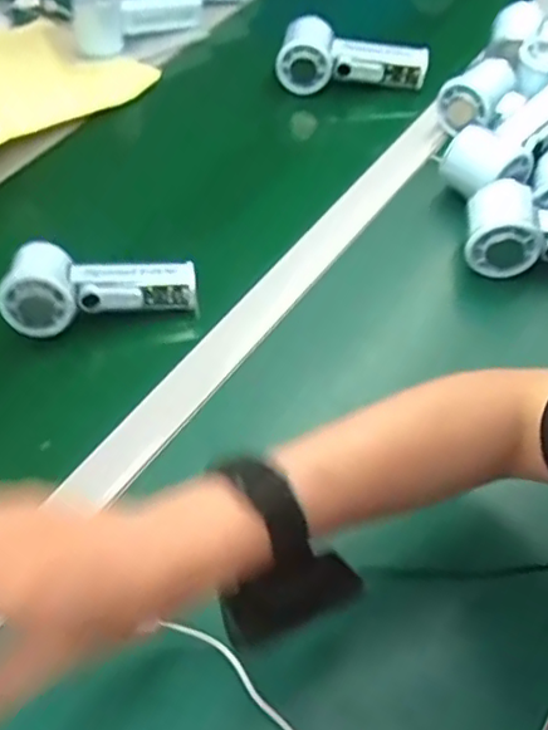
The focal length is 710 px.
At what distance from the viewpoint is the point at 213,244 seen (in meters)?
1.187

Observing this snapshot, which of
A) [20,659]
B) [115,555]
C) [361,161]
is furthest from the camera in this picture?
[361,161]

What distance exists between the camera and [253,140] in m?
0.970

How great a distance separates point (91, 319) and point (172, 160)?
1.809 ft

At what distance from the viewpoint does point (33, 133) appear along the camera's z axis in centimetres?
72.8

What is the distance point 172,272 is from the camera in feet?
1.950

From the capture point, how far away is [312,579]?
35.5 cm

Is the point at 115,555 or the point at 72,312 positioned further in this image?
the point at 72,312

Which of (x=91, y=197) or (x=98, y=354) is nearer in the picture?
(x=98, y=354)

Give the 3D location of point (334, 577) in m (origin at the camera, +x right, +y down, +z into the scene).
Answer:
(0.031, 0.109, 0.361)

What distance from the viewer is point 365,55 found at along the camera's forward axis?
801mm

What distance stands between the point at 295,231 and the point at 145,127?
0.871 ft

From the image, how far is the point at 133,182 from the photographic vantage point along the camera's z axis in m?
1.157

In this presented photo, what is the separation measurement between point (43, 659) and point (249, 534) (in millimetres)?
104

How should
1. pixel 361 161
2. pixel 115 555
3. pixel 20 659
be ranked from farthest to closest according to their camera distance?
pixel 361 161 → pixel 115 555 → pixel 20 659

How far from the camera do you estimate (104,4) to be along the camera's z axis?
874 millimetres

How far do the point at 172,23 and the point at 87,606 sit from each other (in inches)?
32.05

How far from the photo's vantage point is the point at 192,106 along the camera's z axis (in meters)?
0.980

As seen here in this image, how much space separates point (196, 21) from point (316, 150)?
215 mm

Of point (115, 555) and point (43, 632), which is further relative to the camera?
point (115, 555)

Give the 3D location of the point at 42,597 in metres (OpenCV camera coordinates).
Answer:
(-0.092, 0.092, 0.272)

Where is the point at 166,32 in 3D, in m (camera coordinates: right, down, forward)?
(-0.133, -0.406, 0.908)

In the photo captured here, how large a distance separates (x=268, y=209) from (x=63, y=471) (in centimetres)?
58.2
